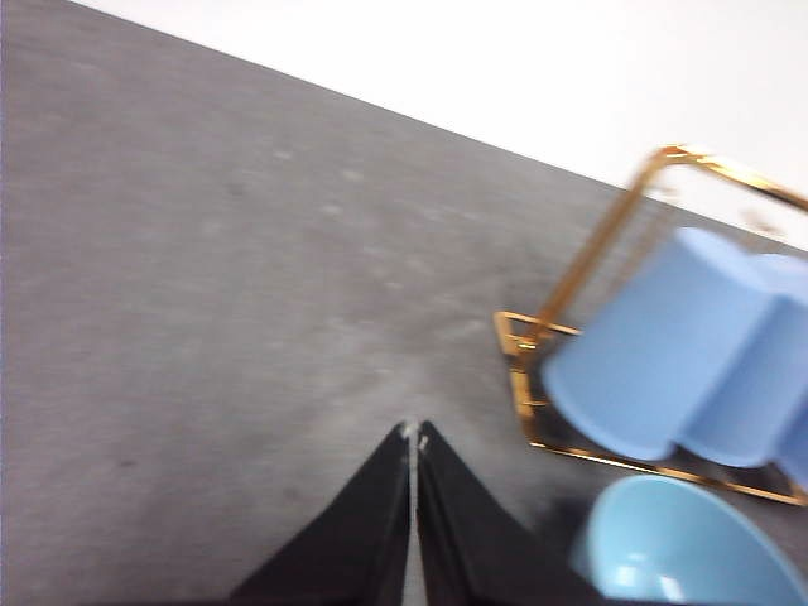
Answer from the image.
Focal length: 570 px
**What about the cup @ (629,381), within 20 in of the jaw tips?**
yes

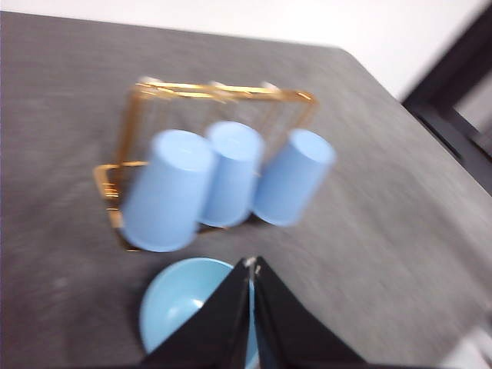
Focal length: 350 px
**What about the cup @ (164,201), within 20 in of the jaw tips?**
yes

